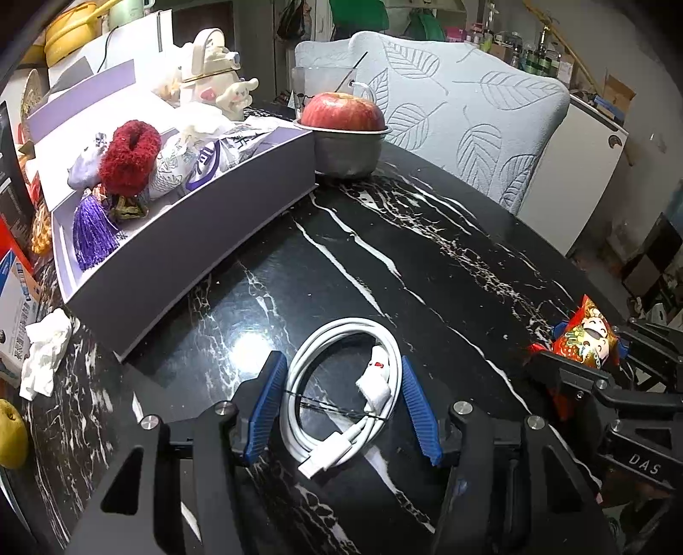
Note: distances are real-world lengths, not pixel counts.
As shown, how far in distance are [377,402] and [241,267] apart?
12.5 centimetres

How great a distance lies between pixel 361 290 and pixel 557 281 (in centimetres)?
18.3

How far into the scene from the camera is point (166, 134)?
24.2cm

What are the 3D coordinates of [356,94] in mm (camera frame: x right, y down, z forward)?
(20, -250, 270)

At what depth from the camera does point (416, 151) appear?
0.419 metres

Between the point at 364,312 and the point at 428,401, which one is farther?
the point at 364,312

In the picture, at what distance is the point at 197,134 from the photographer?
0.674ft

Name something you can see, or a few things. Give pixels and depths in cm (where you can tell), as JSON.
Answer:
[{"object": "leaf-patterned cushioned chair", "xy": [469, 124], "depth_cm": 34.5}, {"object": "black marble table", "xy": [426, 256], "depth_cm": 18.2}, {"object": "metal bowl", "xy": [347, 150], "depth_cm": 20.7}, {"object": "pouch", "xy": [586, 337]}, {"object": "coiled white charging cable", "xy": [349, 327]}, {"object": "red apple", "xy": [343, 113], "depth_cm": 18.5}]

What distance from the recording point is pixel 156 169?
191mm

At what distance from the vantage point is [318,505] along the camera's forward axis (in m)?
0.085

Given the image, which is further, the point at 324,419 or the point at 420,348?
the point at 420,348

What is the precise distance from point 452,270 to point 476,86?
0.404 m

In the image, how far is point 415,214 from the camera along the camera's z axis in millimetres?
216

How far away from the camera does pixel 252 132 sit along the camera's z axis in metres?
0.190

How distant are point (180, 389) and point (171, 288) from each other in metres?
0.064

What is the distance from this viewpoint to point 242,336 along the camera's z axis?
138 millimetres

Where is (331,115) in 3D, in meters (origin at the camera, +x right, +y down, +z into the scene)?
(-0.008, -0.147, 0.187)

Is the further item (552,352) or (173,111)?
(173,111)
